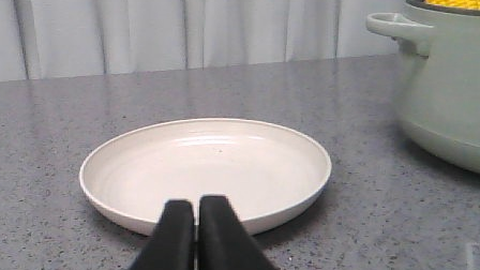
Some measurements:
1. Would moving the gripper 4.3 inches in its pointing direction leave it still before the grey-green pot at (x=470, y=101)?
Yes
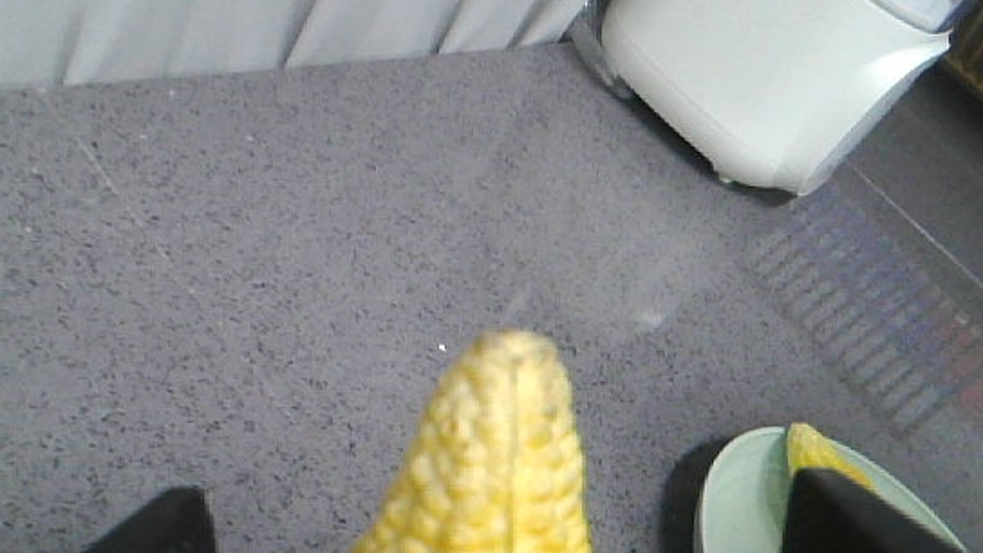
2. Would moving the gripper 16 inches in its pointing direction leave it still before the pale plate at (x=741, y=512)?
No
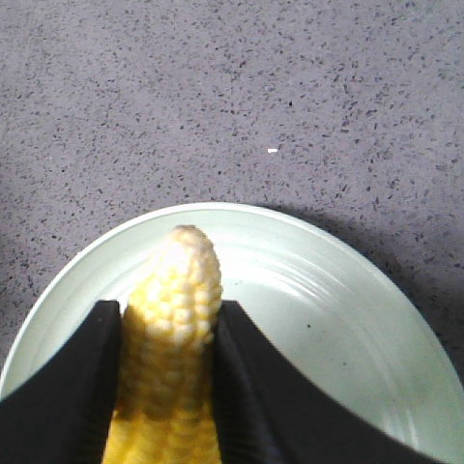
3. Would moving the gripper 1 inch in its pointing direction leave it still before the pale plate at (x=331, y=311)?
Yes
